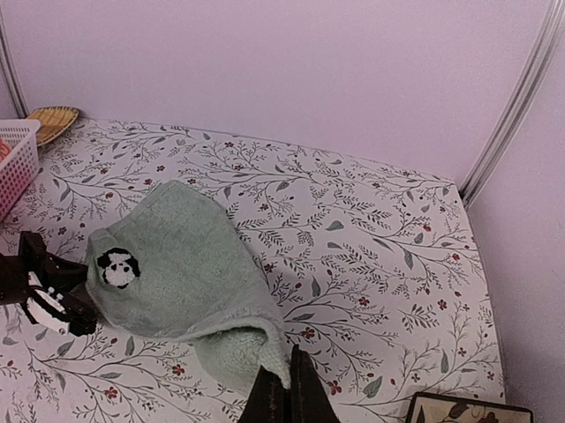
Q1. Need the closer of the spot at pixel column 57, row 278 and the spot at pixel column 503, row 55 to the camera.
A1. spot at pixel column 57, row 278

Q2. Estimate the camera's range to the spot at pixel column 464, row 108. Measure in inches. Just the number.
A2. 18.9

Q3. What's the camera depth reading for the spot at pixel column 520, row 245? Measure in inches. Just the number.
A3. 15.8

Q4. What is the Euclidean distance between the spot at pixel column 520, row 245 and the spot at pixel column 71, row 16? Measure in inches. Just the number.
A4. 38.6

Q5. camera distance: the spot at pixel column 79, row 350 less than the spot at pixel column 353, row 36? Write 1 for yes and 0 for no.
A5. 1

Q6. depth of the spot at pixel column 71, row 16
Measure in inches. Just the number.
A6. 17.2

